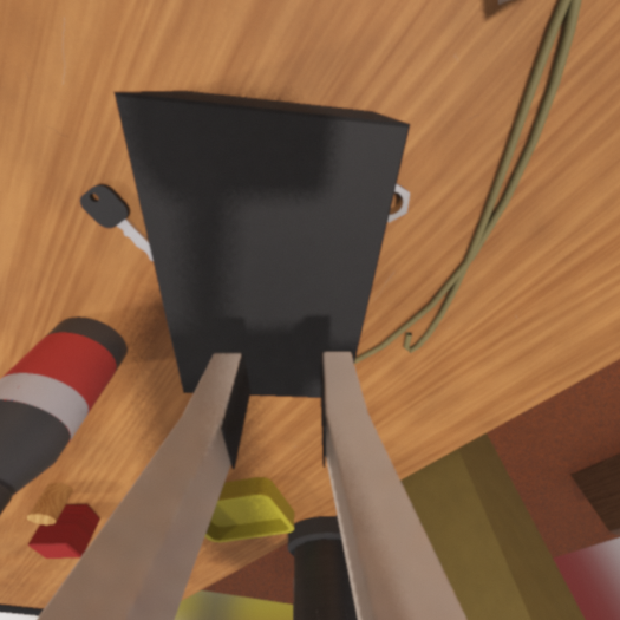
Operator: is the camera less than 7 cm away from the key at (x=112, y=213)
Robot: Nope.
Operator: How far is the cylinder at (x=50, y=503) from me, looking through this camera (cm)?
Robot: About 29.6 cm.
Operator: what is distance of the tray at (x=249, y=511) to the camera
(Unit: cm)
Robot: About 34.9 cm.
Operator: Can you tell me whether the cube at (x=66, y=533) or the bottle at (x=44, y=405) is closer to the camera?
Robot: The bottle.
Operator: So how far away from us is the box at (x=261, y=226) in this picture (cm)?
Robot: About 9.8 cm.
Operator: Say whether pixel (x=235, y=297) sits closer to the lens than pixel (x=70, y=320) does.
Robot: Yep.
Operator: In this photo, does pixel (x=245, y=173) lie less than 20 cm from the point the shot was taken from?
Robot: Yep.
Operator: I want to know how far pixel (x=43, y=469) is from the camera. (Unit: cm)
Robot: About 14.7 cm.
